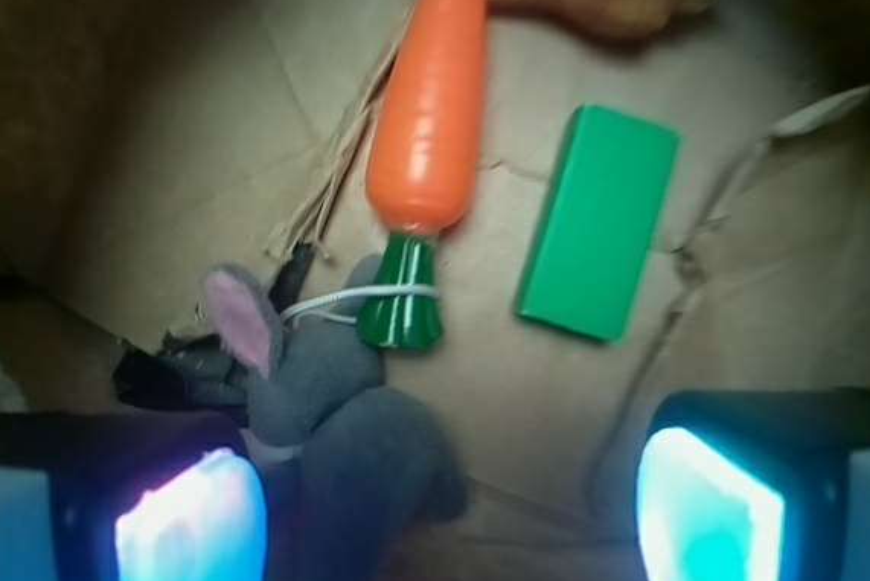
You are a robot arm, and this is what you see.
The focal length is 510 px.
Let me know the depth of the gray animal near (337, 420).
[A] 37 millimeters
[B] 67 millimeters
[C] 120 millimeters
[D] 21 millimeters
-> C
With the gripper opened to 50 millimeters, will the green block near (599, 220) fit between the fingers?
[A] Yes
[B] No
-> A
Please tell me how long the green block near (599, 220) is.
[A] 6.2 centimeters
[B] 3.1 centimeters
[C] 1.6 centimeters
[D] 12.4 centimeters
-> A
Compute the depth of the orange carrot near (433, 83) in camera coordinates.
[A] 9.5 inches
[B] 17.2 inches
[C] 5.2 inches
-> C
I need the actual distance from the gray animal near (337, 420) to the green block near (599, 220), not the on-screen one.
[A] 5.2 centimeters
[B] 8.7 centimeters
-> B
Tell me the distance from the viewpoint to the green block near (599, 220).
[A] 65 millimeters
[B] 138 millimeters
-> B
